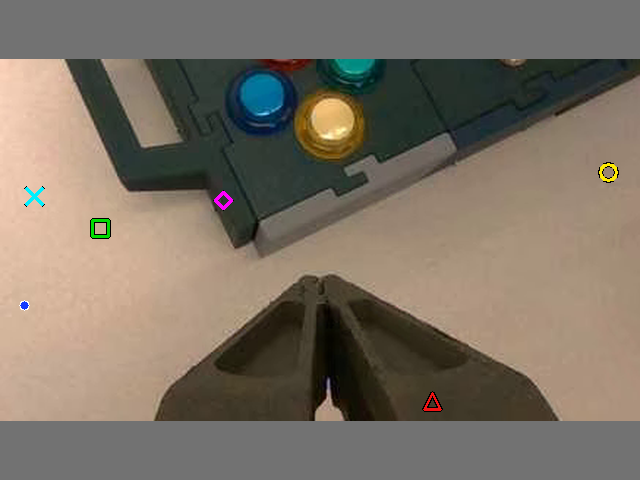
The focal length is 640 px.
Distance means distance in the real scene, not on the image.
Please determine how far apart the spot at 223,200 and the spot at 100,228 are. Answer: 11.0 centimeters.
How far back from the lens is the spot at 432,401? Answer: 8.5 centimeters.
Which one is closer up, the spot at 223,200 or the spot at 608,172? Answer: The spot at 223,200.
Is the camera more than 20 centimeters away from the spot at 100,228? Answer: Yes.
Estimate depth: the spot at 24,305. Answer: 34.2 centimeters.
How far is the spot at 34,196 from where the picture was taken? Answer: 35.0 centimeters.
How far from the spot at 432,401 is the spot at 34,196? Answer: 32.2 centimeters.
